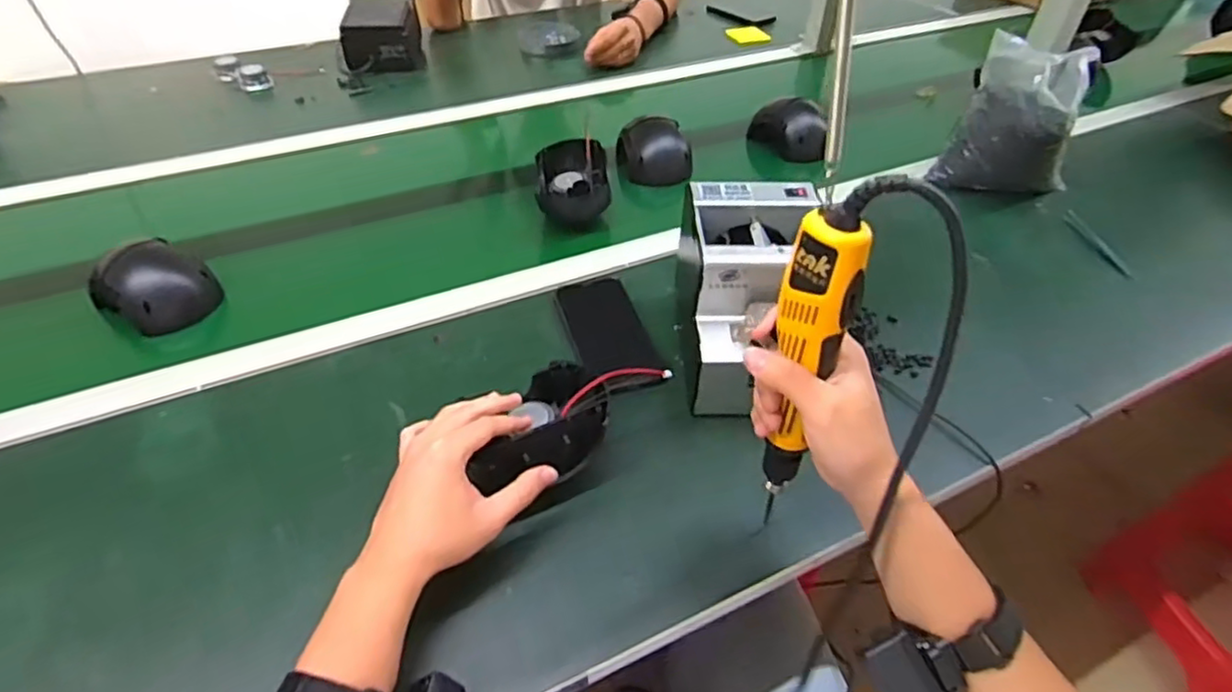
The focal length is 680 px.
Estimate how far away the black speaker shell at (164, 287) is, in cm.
71.7
